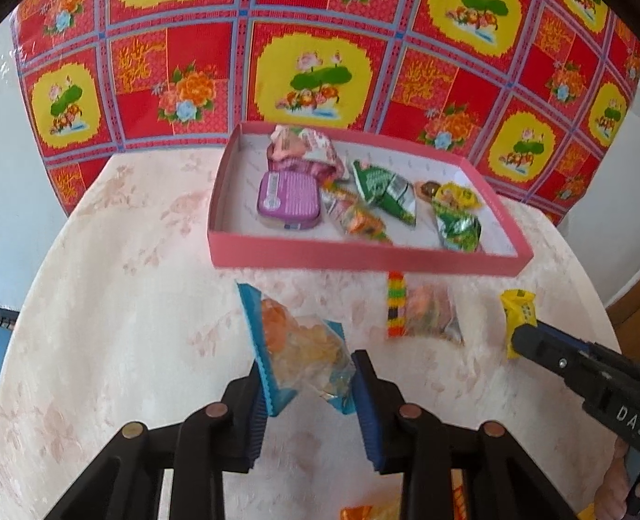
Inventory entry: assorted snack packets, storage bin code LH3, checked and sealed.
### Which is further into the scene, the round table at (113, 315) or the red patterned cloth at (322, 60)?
The red patterned cloth.

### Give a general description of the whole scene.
Black robotic grippers reach over a pale, patterned round table, with a blue-edged clear packet between the nearest jaws. A pink-rimmed box holds several colorful packets and a purple container, and more packets lie on the table. A red cloth with yellow picture panels and flowers covers the area behind the box.

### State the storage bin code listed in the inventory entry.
The storage bin code is LH3.

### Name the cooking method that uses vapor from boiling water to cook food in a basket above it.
Steaming.

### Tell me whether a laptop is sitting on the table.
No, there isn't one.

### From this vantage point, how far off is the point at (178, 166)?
25 cm.

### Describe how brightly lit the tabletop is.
Fairly bright and evenly lit.

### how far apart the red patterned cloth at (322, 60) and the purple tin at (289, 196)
15 cm.

